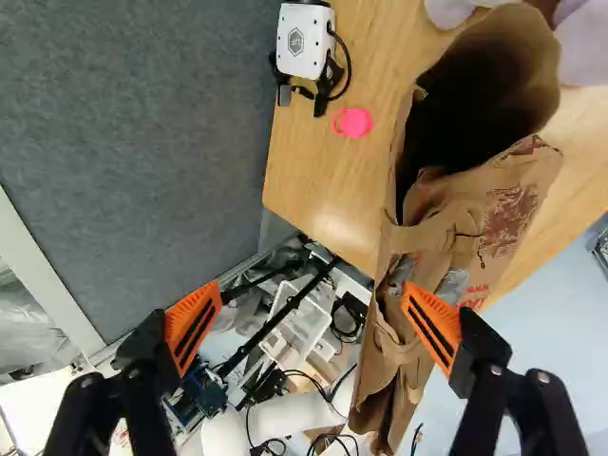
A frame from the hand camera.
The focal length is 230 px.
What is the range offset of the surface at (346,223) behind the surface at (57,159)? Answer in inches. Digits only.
9.5

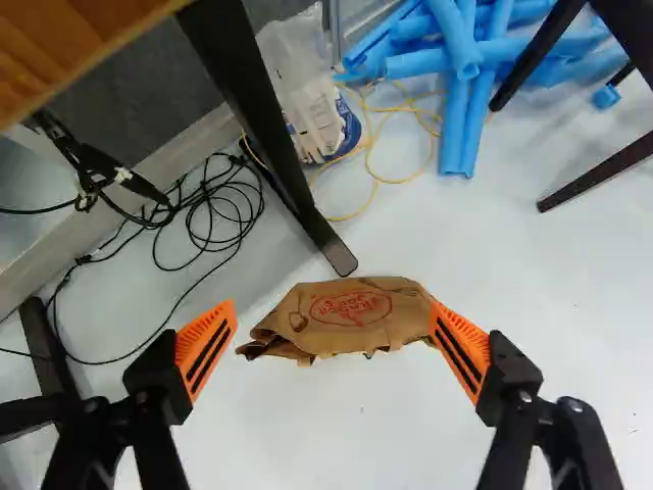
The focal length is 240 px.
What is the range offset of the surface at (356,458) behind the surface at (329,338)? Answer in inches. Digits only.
8.1

